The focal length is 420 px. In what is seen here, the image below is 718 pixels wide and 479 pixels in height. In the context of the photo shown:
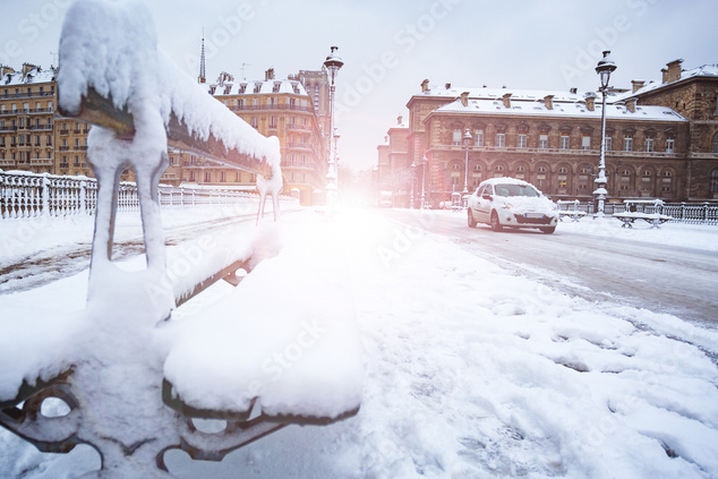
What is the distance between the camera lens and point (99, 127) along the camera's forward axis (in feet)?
3.98

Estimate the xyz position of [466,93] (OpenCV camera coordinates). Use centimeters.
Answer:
(1100, -1581, 4709)

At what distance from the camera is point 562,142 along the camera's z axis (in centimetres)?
4808

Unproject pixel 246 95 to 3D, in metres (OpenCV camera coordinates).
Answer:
(-16.51, -20.54, 58.66)

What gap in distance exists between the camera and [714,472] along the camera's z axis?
1630 millimetres

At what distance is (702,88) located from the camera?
4812 cm

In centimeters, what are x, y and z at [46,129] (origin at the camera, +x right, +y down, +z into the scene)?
(-4573, -1607, 5681)

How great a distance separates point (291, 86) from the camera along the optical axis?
59.3 m

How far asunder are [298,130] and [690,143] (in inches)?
1753

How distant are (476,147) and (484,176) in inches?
122

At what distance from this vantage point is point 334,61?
454 inches

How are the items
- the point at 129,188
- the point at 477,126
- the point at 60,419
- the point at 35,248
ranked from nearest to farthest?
the point at 60,419 < the point at 35,248 < the point at 129,188 < the point at 477,126

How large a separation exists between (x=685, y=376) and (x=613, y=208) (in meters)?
28.3

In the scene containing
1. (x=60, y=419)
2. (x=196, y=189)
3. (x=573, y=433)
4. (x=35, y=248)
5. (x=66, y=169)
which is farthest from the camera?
(x=66, y=169)

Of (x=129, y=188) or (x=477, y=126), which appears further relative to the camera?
(x=477, y=126)

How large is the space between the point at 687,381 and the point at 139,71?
115 inches

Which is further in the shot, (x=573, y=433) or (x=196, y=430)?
(x=573, y=433)

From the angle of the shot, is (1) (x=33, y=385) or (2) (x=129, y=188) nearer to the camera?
(1) (x=33, y=385)

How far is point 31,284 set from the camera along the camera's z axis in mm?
3765

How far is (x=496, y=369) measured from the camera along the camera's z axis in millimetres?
2509

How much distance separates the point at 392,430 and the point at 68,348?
1.31m

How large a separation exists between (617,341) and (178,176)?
55.5m

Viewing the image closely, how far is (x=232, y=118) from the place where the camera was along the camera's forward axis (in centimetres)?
235
